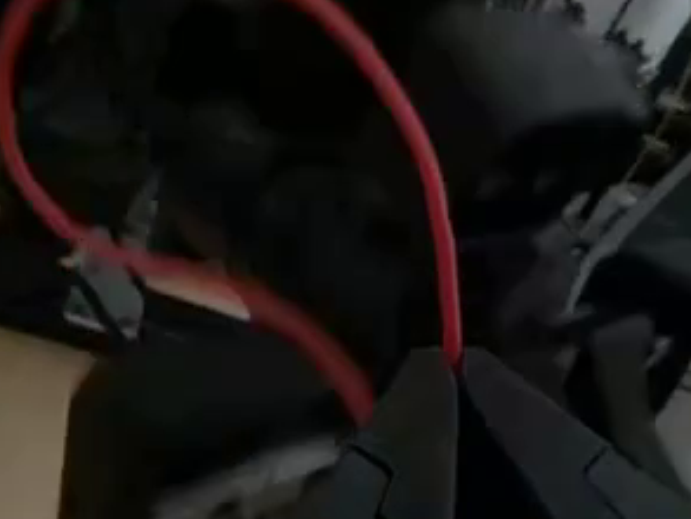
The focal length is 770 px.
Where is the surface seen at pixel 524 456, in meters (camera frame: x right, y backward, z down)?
(0.017, -0.072, 0.019)

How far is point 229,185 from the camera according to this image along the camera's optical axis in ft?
0.690

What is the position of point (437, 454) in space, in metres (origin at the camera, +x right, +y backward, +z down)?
(0.009, -0.073, 0.018)

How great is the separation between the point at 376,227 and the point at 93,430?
83 millimetres

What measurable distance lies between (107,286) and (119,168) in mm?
111

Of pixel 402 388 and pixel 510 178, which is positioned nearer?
pixel 402 388

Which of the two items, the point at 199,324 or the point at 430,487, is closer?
the point at 430,487

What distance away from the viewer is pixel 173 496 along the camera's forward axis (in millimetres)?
123

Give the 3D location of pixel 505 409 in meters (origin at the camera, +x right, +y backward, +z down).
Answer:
(0.018, -0.083, 0.016)

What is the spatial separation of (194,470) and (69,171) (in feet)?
1.190

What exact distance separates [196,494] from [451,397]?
0.190 feet

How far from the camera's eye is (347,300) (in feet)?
0.583

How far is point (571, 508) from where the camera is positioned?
0.062m

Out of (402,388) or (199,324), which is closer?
(402,388)

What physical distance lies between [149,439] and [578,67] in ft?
0.363

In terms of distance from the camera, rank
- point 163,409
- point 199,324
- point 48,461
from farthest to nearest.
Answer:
point 199,324
point 48,461
point 163,409

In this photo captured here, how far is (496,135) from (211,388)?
0.072m

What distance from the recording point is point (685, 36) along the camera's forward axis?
4221 millimetres

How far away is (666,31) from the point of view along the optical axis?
4301 millimetres

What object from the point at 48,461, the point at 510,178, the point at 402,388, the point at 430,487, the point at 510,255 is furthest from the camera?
the point at 48,461

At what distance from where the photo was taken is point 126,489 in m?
0.119

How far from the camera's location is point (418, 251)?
0.563 feet

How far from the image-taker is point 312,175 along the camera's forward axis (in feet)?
0.642
